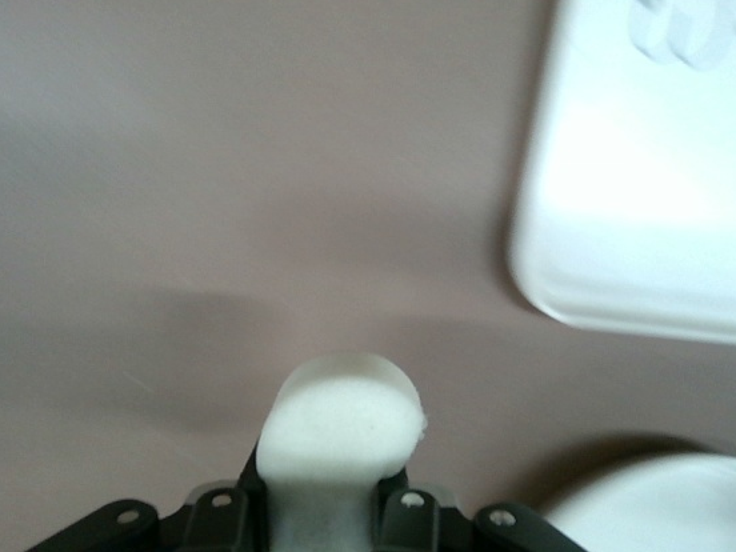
> From where this photo was taken, how far away is the surface at (x=164, y=62)? I need it in m. Number only.
0.199
> From where this photo was taken, how far away is the bun @ (x=339, y=428)? I need it in m. Number only.
0.122
> From where this photo was taken, how far away is the surface at (x=686, y=207)? I need it in m. Number only.
0.241
